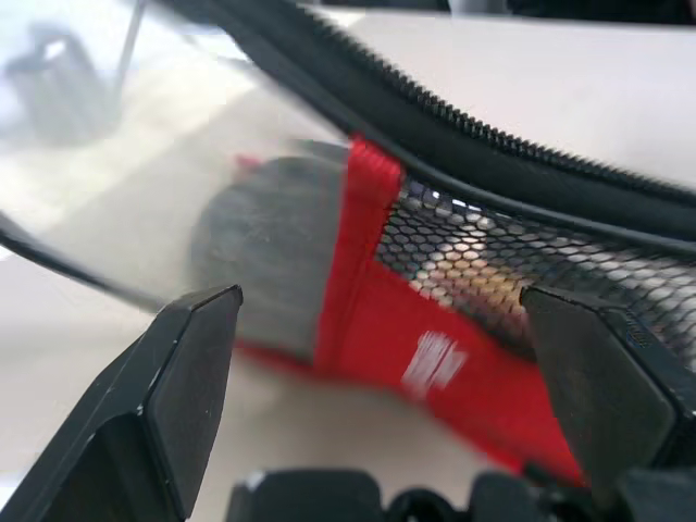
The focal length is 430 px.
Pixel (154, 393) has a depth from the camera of 6.1 cm.
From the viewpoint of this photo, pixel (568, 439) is 8.5 cm away.
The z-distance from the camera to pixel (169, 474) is 6.4 cm.
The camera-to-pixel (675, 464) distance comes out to 6.1 cm.
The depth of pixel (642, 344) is 6.8 cm.
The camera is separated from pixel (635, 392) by 6.5 cm.
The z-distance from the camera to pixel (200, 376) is 7.6 cm.
